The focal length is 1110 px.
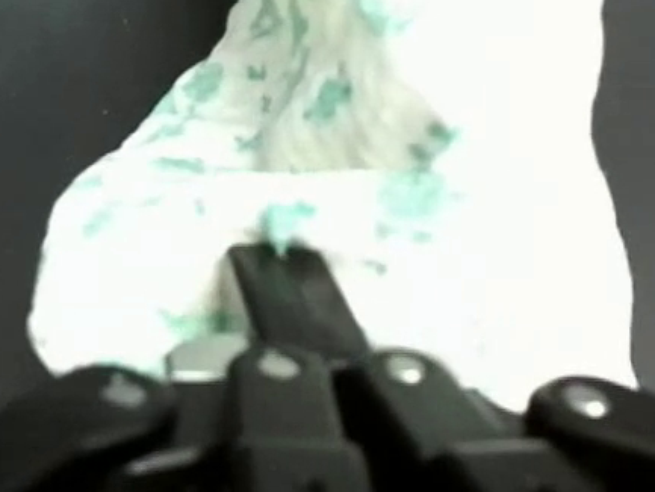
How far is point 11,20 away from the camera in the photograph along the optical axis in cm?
33.5

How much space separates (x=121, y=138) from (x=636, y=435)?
254 millimetres

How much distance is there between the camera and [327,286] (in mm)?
156

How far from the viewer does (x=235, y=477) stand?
10.2 cm

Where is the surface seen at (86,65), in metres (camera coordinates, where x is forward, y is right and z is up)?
(0.344, -0.076, 0.057)

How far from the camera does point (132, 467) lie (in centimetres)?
11.7

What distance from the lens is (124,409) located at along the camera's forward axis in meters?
0.12

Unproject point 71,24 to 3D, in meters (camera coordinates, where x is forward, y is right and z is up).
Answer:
(0.339, -0.080, 0.070)

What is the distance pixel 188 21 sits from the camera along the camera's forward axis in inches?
13.67

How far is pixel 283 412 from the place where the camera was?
12.0cm

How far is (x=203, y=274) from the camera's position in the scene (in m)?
0.17

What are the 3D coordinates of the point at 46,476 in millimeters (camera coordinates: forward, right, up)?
(103, -27, -22)

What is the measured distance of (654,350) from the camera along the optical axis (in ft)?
1.36
